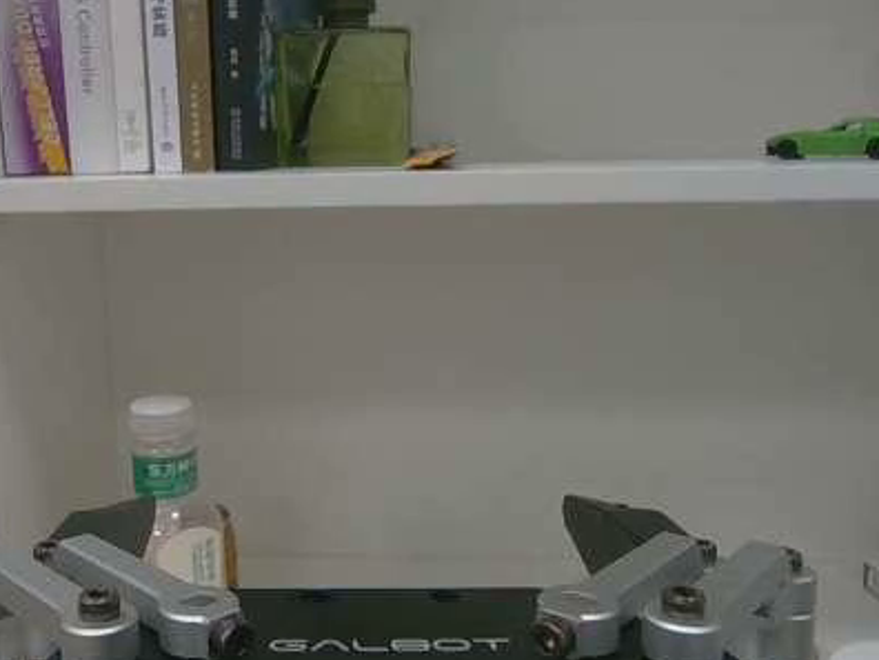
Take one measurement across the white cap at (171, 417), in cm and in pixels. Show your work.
Actual span ≈ 3.9 cm
Edge pixels: (129, 417), (194, 417)
Span in the image = 194 − 129 = 65 px
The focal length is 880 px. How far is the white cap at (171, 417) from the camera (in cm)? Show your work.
Distance from the camera = focal length × actual span / span in the image = 880 × 3.9 / 65 = 52.8 cm
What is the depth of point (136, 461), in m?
0.541
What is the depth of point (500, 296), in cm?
71.6
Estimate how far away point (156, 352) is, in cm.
74.7
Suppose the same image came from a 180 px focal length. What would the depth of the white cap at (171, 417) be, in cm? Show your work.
Distance from the camera = focal length × actual span / span in the image = 180 × 3.9 / 65 = 10.8 cm
